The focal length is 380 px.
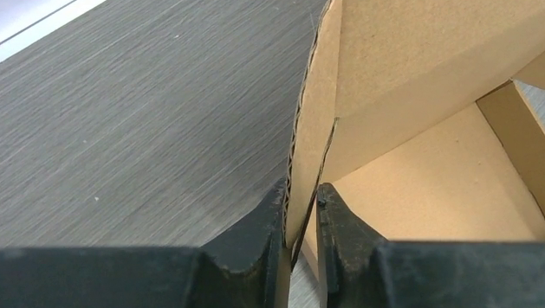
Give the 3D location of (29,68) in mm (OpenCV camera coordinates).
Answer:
(-224, -80, 366)

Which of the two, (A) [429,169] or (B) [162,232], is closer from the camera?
(B) [162,232]

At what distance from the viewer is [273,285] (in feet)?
0.26

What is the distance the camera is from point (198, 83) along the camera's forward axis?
1.245 ft

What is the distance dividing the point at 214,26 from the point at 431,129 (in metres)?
0.26

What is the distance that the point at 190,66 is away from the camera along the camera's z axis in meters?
0.38

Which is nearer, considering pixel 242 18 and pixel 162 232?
pixel 162 232

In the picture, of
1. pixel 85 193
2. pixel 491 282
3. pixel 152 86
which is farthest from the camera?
pixel 152 86

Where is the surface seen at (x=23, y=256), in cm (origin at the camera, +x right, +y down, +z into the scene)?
(-2.2, 0.9, 3.6)

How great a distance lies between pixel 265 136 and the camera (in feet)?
1.24

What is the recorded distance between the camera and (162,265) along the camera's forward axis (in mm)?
34

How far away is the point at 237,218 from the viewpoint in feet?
1.19

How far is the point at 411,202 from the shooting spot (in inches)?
14.76

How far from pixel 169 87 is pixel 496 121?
1.140ft

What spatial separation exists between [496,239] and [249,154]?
278 millimetres

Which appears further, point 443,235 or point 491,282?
point 443,235

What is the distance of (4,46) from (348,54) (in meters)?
0.38

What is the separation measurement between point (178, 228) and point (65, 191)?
10.4 centimetres

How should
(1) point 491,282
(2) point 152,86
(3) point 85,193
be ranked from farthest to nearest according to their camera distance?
(2) point 152,86, (3) point 85,193, (1) point 491,282

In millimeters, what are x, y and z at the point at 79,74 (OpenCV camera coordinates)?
(-182, -75, 369)

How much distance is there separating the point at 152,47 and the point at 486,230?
0.39 m

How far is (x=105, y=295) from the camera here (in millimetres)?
33

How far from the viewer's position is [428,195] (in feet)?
1.24
